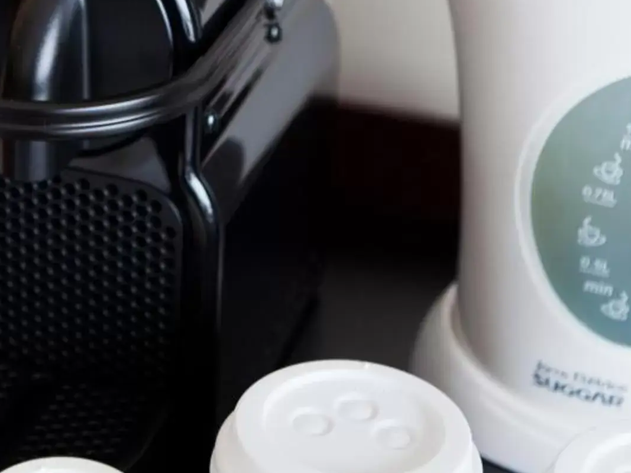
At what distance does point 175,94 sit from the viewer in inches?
24.1

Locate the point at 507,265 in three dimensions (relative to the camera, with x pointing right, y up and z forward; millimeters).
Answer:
(88, -14, 746)

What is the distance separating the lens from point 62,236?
700 mm

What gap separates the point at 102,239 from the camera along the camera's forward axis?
696 millimetres

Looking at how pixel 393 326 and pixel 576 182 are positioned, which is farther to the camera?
pixel 393 326

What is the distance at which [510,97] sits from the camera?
709mm

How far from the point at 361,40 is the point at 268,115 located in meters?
0.25

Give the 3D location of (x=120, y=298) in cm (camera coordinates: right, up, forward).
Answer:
(-9, -3, 71)

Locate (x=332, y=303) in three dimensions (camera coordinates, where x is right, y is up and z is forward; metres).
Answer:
(0.01, -0.04, 0.90)

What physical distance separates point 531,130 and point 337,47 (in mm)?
185

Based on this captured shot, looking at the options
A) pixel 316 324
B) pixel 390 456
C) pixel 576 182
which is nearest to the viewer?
pixel 390 456

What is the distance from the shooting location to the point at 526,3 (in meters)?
0.68

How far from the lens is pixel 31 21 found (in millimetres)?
613

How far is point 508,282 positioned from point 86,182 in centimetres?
20

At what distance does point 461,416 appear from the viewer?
1.99 ft

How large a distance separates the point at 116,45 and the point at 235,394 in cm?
19

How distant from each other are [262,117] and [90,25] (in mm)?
128

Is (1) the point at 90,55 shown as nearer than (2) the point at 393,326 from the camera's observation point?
Yes

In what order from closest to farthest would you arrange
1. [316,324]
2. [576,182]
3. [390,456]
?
1. [390,456]
2. [576,182]
3. [316,324]

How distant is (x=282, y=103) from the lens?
2.53 ft

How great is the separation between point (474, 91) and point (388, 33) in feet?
0.84

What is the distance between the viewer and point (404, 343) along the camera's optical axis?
87 cm
